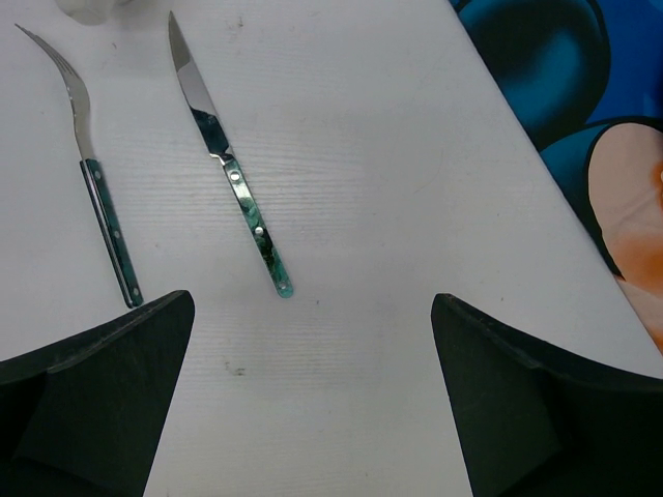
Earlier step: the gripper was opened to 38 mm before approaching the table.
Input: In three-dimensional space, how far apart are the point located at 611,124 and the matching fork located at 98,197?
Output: 43.0 cm
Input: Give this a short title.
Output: Cutlery Below the Gripper
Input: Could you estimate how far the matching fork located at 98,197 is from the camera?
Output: 29.5 cm
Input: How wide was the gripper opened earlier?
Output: It was opened to 38 mm.
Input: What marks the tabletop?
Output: Faint grain and small dark smudges
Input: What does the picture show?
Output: A fork and a knife with green handles lie on a white surface between two dark gripper fingers, with a colourful printed item at the right.
